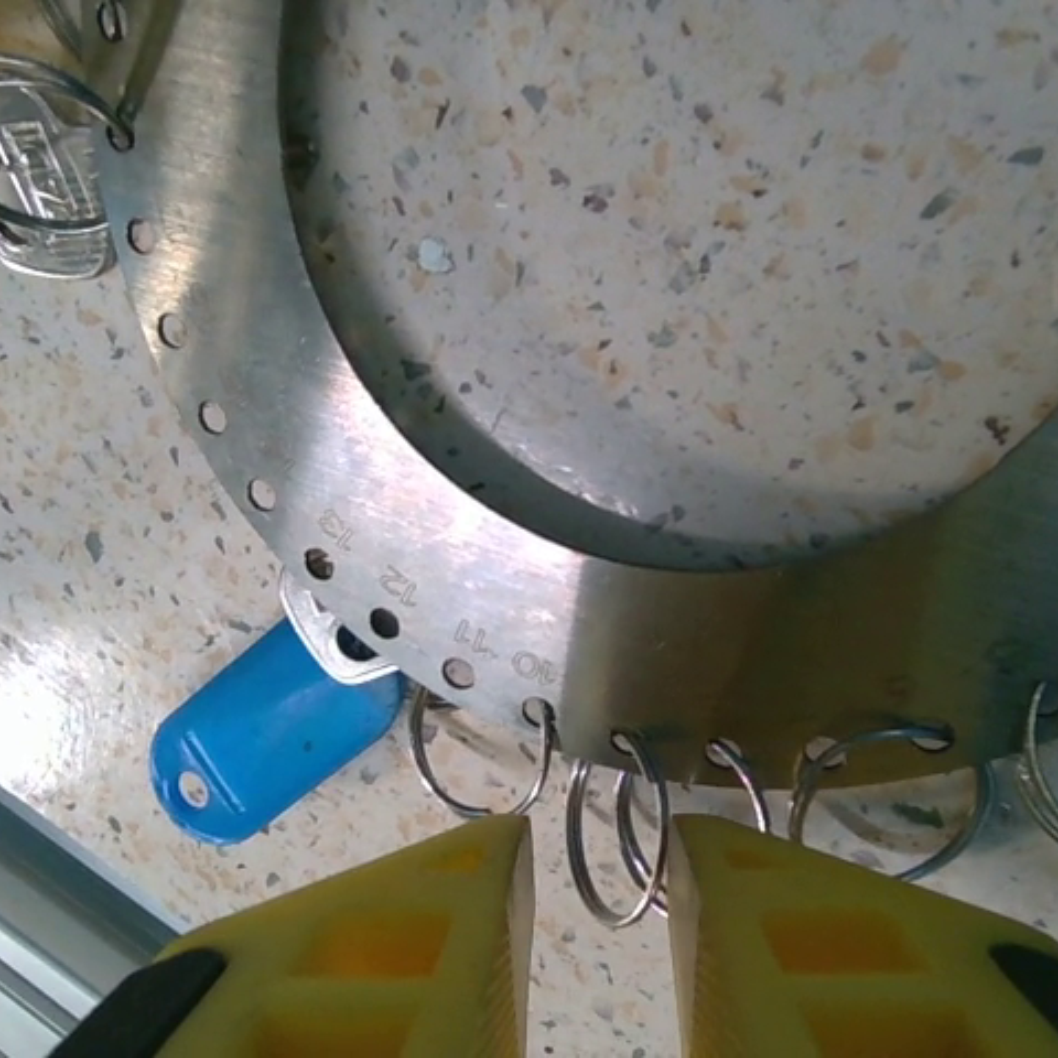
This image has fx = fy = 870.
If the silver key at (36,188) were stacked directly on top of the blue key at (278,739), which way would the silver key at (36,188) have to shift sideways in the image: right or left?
right

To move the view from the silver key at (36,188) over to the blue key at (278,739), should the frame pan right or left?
right

